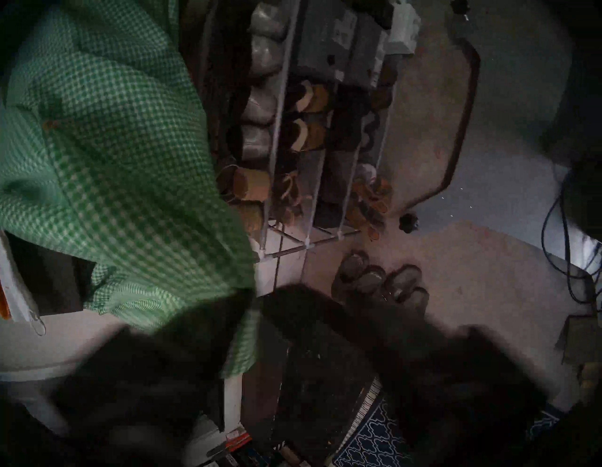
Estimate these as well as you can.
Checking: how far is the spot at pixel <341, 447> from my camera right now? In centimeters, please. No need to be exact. around 109 cm
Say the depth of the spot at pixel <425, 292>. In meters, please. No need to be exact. around 0.77 m
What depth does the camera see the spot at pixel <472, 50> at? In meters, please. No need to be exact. around 0.55 m
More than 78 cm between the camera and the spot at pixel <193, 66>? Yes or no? no
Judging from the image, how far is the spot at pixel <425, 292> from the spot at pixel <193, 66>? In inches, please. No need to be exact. around 35 in
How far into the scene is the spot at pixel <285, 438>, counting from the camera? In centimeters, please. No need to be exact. around 117 cm
